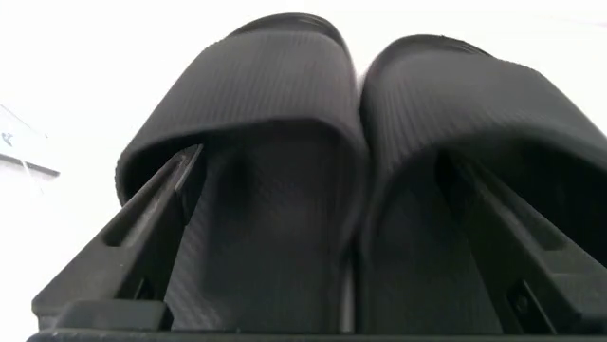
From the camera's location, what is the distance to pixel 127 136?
0.586 m

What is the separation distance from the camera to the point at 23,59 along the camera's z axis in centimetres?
47.3

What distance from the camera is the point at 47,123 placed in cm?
65.8

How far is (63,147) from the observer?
75.6cm

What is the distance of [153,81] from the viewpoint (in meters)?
0.416

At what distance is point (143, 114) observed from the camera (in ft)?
1.625

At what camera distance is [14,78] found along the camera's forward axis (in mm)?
531

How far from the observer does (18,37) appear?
16.89 inches

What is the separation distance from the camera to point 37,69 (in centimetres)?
48.4
